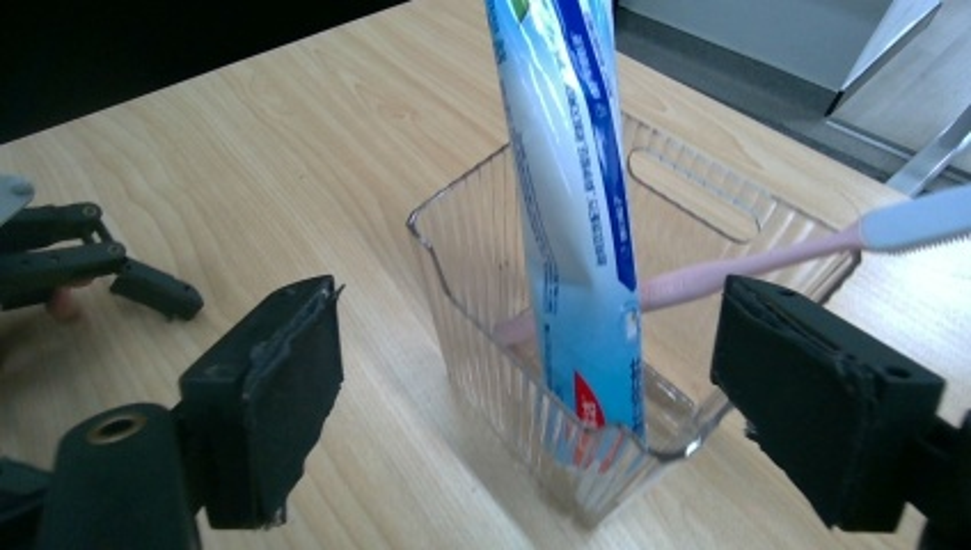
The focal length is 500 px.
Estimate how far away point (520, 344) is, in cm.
24.1
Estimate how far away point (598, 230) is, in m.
0.16
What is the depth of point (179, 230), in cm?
31.4
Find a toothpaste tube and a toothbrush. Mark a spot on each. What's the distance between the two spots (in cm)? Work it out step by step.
Toothpaste tube: pixel (550, 33), depth: about 15.0 cm
Toothbrush: pixel (928, 221), depth: about 12.5 cm
Gap across the image: about 11.0 cm
Depth gap = 15.0 - 12.5 = 2.5 cm
Distance = sqrt(gap across the image^2 + depth gap^2) = sqrt(11.0^2 + 2.5^2) = 11.3 cm
